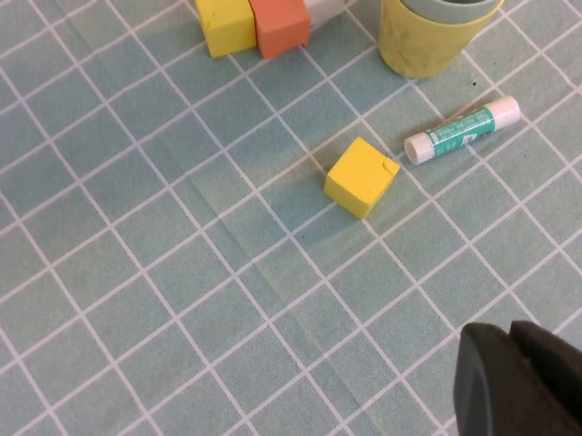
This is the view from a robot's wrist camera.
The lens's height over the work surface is 370mm.
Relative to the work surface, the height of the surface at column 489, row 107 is 16mm.
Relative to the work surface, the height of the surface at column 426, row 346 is 0mm.
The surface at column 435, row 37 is 62mm above the work surface.
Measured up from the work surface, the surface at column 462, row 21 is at 78mm.
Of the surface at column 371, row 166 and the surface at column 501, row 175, the surface at column 371, row 166 is higher.
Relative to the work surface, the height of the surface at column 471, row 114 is 17mm.
